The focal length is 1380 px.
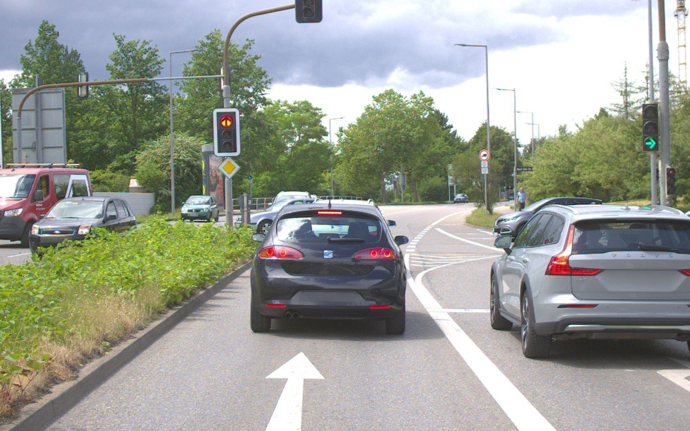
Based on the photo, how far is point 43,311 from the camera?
40.6ft

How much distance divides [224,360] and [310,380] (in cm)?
167

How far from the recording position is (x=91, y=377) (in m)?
10.8

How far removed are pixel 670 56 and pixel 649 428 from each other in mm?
14897

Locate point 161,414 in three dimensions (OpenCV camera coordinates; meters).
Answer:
(-1.31, 1.41, 9.82)

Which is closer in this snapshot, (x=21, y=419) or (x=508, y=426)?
(x=21, y=419)

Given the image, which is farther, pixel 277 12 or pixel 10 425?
pixel 277 12

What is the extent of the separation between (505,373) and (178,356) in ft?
10.7

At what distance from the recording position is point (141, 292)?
15156mm

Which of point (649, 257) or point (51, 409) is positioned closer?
point (51, 409)

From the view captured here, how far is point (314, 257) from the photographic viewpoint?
14630mm

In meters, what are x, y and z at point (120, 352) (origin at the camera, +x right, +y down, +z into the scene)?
(-2.02, 1.22, 12.34)

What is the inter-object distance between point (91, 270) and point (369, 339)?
4.82 m

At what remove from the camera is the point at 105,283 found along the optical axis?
52.0 ft

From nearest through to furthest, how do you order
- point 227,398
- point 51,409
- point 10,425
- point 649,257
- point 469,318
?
point 10,425, point 51,409, point 227,398, point 649,257, point 469,318

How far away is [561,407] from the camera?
1041cm

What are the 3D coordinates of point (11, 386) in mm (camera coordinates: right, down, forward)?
(-2032, 1035, 8357)

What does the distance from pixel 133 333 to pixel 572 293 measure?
4223mm

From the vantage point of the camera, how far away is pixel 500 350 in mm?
14217

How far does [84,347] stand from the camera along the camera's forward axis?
11695mm

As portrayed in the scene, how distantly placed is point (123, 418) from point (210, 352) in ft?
14.2

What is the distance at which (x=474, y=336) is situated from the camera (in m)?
15.7

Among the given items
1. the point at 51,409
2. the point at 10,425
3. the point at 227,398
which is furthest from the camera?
the point at 227,398
